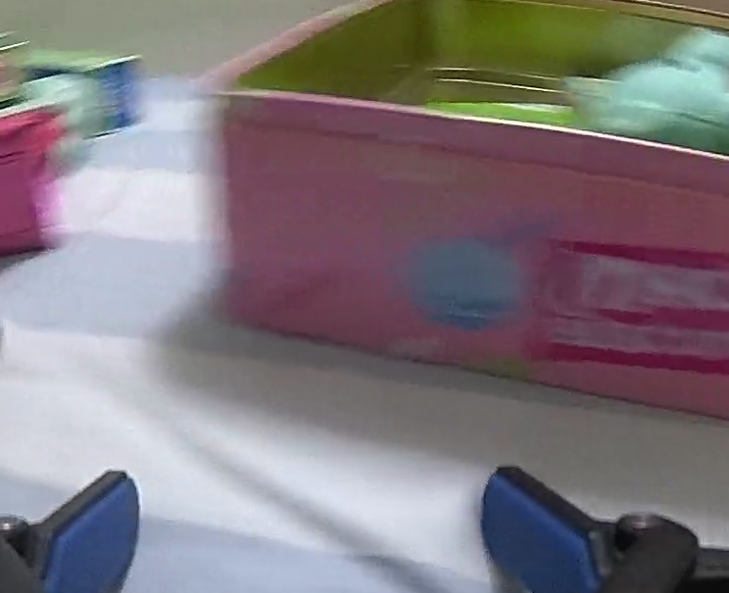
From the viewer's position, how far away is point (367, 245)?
18.7cm

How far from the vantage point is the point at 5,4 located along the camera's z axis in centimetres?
45.0

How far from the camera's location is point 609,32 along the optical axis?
14.14 inches

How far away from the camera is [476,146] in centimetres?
16.1

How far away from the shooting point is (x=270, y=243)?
0.198 metres

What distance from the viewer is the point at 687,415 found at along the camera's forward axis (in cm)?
18.5

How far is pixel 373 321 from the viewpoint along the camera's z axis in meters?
0.199

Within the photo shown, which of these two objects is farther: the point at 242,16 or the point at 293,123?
the point at 242,16

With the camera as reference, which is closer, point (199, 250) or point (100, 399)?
point (100, 399)

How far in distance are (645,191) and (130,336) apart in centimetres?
15.9

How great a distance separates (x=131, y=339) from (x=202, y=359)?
28 mm

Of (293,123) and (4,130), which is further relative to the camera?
(4,130)

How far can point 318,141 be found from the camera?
0.175 m

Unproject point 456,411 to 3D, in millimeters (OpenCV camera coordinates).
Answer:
(25, 30, 188)

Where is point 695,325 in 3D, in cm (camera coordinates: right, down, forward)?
(8.4, 0.7, 16.8)

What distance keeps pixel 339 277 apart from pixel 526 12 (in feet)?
0.815

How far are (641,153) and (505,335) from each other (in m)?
0.062

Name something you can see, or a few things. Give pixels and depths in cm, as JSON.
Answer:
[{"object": "blue-ended carton", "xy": [105, 93], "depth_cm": 35.7}]
